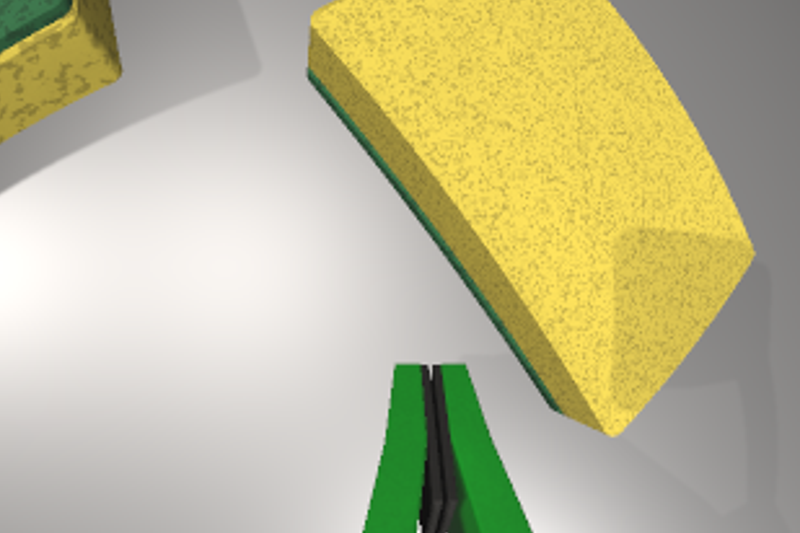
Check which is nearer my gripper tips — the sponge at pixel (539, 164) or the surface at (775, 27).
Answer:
Should be the sponge at pixel (539, 164).
